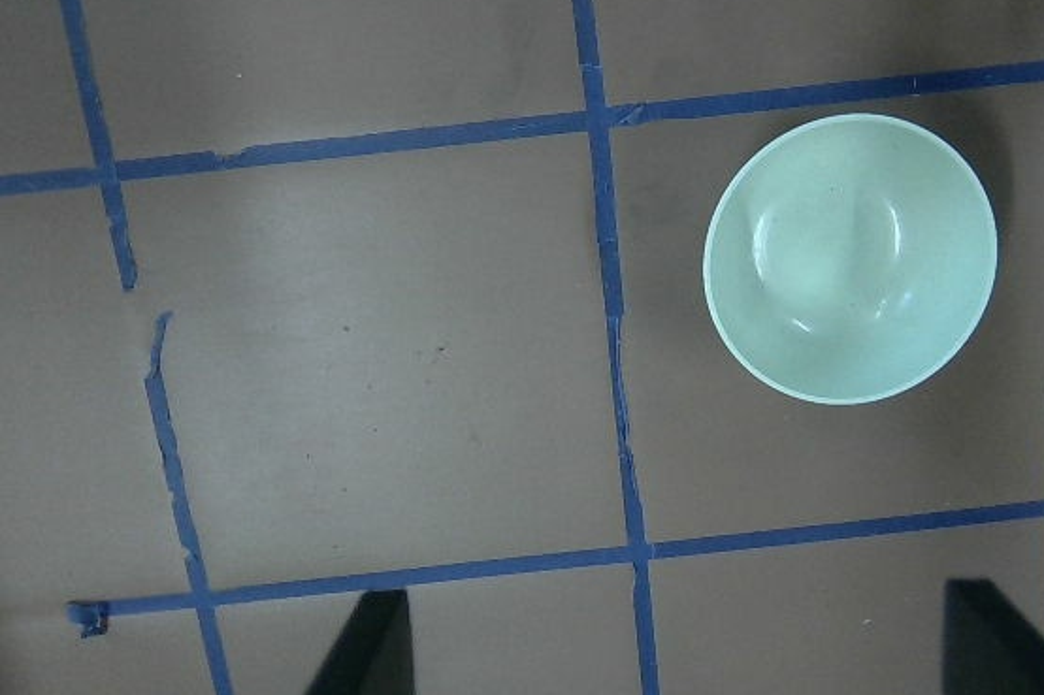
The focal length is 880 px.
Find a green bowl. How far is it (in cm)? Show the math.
Position in the image: (852, 236)
Edges: (849, 115), (849, 404)
Size in pixels = 404 - 115 = 289 px
Real size ≈ 13.6 cm
Distance = focal length × real size / size in pixels = 880 × 13.6 / 289 = 41.4 cm
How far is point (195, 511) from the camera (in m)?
0.477
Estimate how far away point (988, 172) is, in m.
0.448
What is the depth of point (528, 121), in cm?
43.6
